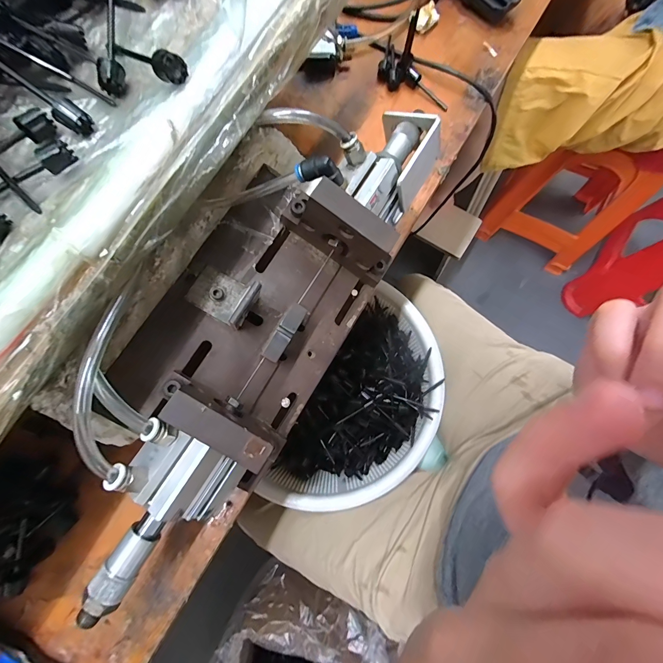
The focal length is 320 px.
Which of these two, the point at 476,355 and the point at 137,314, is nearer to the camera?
the point at 137,314

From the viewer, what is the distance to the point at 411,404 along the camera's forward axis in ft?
1.516

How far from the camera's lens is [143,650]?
0.256 meters

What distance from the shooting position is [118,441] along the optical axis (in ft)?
0.640

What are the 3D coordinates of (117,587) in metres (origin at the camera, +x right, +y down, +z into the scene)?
(-0.136, 0.163, 0.203)

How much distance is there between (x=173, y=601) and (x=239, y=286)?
0.265m

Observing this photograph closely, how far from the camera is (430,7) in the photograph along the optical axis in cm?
40.4

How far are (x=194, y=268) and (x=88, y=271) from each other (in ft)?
0.313

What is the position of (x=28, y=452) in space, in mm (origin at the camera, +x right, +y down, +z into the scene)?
(-256, 102, 270)

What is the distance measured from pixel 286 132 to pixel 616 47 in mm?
591

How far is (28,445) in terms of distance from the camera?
27.4cm

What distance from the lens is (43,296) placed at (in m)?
0.164

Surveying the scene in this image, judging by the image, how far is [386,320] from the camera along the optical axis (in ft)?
1.790

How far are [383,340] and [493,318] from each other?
2.387 feet

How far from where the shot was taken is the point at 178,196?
0.653 ft

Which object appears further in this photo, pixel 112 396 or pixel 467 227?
pixel 467 227

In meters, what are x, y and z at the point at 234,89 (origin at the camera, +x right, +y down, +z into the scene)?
(-0.063, -0.156, 0.206)

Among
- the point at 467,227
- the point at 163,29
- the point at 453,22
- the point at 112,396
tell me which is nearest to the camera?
the point at 112,396

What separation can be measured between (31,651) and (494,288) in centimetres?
118.6

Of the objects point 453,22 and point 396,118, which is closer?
point 396,118

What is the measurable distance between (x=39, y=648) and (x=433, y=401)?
0.465 m

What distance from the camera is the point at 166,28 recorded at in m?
0.222

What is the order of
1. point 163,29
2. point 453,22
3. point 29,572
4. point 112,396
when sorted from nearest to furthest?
1. point 112,396
2. point 163,29
3. point 29,572
4. point 453,22
